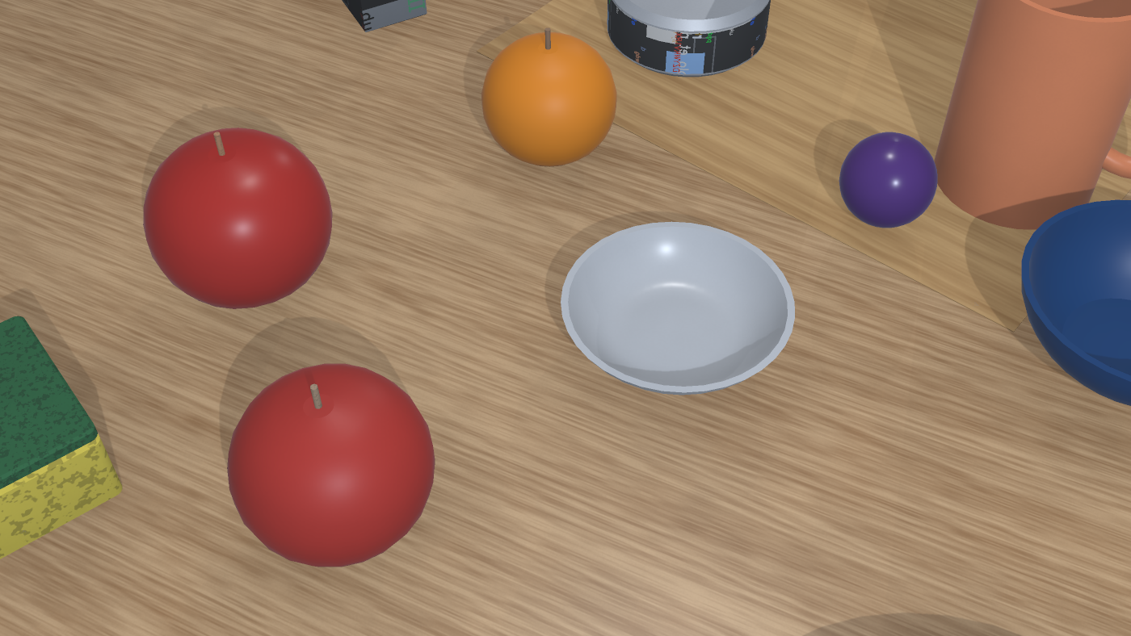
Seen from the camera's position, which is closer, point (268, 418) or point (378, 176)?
point (268, 418)

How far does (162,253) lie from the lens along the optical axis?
51.1 cm

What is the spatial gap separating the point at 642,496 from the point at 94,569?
0.203 meters

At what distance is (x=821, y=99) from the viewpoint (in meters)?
0.644

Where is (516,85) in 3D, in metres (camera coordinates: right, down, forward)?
(-0.022, -0.105, 0.571)

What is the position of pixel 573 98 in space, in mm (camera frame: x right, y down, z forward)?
(4, -99, 569)

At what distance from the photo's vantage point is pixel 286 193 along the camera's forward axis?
509 mm

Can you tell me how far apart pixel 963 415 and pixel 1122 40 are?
162 mm

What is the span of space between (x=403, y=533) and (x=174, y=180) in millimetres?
175

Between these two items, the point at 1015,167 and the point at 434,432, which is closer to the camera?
the point at 434,432

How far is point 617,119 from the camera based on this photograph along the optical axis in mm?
634

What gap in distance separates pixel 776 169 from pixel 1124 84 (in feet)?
0.513

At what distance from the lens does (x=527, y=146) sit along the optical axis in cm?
58.0

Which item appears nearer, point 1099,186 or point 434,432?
point 434,432

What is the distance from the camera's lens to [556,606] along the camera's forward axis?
1.477 ft

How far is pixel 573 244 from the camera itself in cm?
57.4

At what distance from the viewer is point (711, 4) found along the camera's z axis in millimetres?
640
